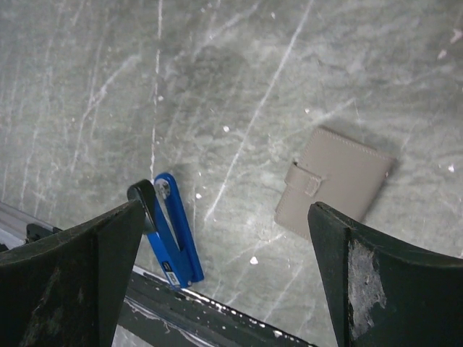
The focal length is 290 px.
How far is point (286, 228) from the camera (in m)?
0.291
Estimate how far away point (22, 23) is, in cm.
53.6
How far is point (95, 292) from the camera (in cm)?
9.8
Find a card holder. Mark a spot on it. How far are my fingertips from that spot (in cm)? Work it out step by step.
Where the fingertips would meet: pixel (231, 203), depth ≈ 14.9 cm
Card holder: pixel (340, 173), depth ≈ 25.7 cm
Forward = object depth - fingertip depth = 25.7 - 14.9 = 10.8 cm
Right of the fingertips ≈ 9.7 cm
Down from the fingertips ≈ -1.5 cm
Total distance = sqrt(forward^2 + right^2 + down^2) = sqrt(10.8^2 + 9.7^2 + (-1.5)^2) = 14.6 cm
